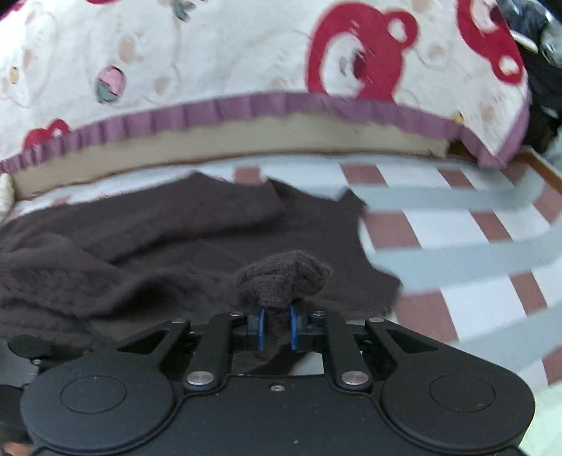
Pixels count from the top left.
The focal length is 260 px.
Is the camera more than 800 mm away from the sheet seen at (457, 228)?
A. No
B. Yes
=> A
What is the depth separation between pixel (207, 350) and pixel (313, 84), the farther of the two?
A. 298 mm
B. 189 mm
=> A
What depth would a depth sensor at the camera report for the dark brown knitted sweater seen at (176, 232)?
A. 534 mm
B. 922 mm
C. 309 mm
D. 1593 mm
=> C
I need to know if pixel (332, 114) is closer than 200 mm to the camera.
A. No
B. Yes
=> A
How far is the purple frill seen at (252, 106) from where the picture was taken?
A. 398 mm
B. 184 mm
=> A
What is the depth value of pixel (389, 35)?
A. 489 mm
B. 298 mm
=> B
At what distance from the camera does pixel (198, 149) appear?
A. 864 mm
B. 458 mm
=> B
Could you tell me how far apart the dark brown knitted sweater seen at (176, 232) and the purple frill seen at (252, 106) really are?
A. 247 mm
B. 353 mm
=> A
